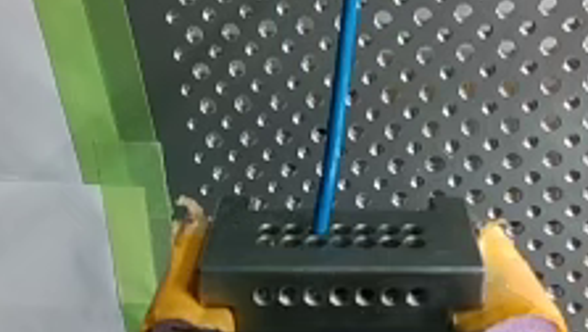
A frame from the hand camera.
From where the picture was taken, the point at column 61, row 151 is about 18.2 inches away.
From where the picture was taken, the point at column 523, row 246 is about 16.9 inches away.
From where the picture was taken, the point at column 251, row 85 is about 16.6 inches away.
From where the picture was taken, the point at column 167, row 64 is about 16.8 inches away.
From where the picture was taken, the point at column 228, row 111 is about 17.0 inches away.
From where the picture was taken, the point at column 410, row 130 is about 16.3 inches away.
